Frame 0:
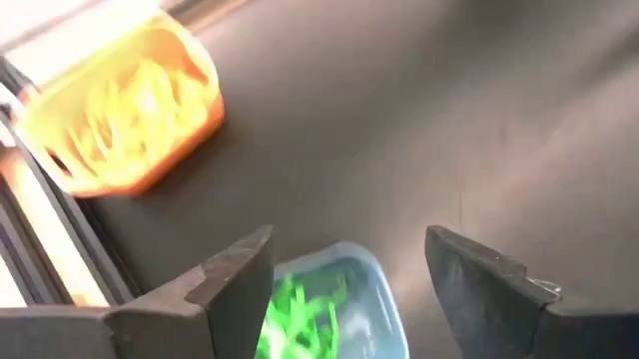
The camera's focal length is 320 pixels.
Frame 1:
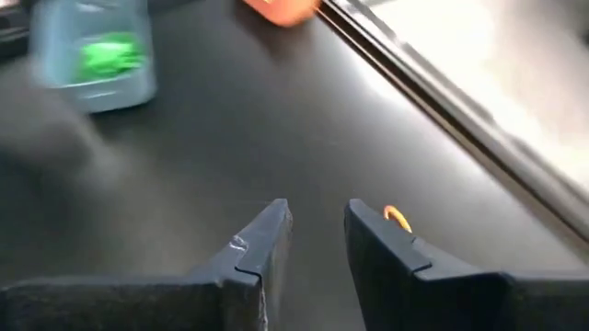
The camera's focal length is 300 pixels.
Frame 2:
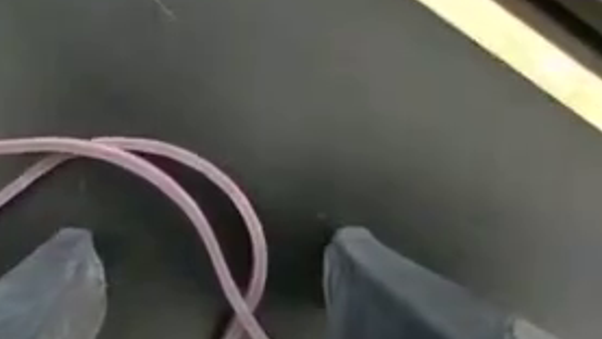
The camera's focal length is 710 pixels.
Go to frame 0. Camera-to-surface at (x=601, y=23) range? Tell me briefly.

Roughly 14 inches.

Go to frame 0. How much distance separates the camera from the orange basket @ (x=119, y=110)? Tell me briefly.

About 12 inches.

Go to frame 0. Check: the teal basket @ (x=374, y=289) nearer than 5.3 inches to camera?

no

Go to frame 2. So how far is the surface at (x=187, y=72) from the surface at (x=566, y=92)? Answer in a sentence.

My estimate is 2 inches.

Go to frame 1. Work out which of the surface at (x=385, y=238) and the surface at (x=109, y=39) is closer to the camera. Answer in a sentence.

The surface at (x=385, y=238) is nearer the lens.

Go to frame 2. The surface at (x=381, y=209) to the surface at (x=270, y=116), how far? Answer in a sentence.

I'd say 1 inch.

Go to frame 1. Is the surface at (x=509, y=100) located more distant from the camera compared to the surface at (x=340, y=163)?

yes

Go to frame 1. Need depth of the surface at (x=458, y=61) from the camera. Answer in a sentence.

The surface at (x=458, y=61) sits about 69 inches away.

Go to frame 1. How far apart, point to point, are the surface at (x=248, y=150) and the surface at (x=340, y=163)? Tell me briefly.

Close to 4 inches.

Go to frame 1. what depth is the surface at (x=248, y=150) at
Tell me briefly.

Roughly 14 inches from the viewpoint.

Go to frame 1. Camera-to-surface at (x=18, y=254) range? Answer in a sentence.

It's about 11 inches away.

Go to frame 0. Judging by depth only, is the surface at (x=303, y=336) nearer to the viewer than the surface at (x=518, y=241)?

yes

